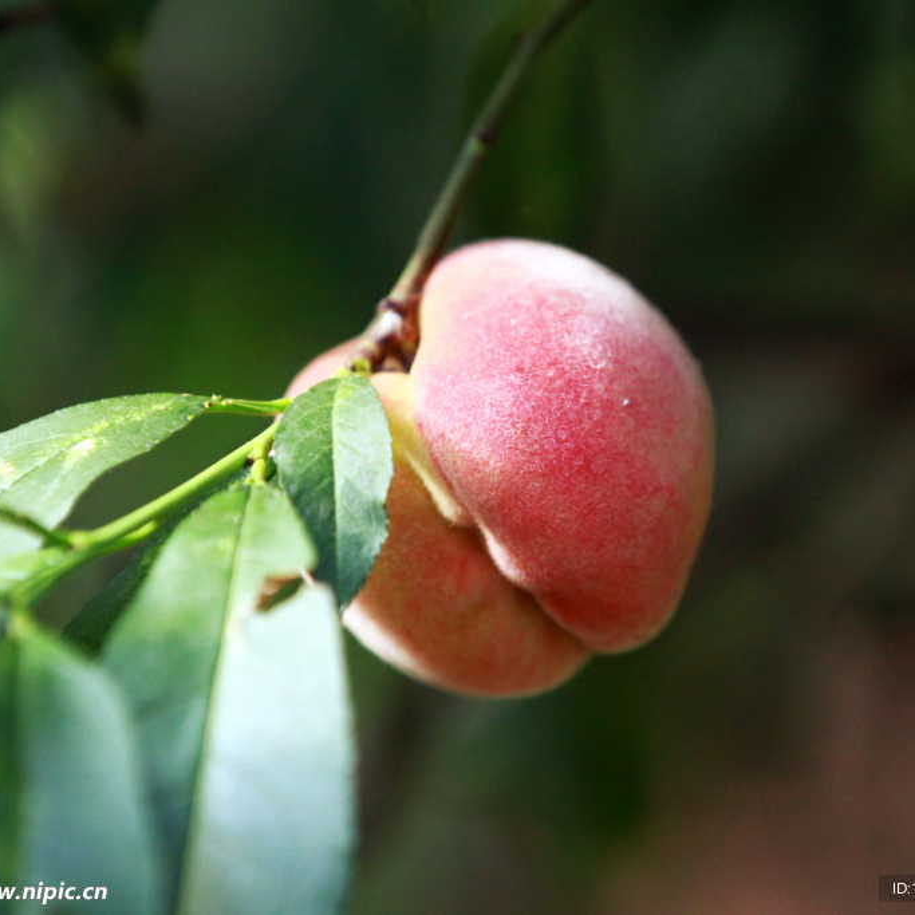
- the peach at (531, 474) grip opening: 6.3 cm
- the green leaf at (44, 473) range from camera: 14.2 cm
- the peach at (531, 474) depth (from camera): 16.0 cm
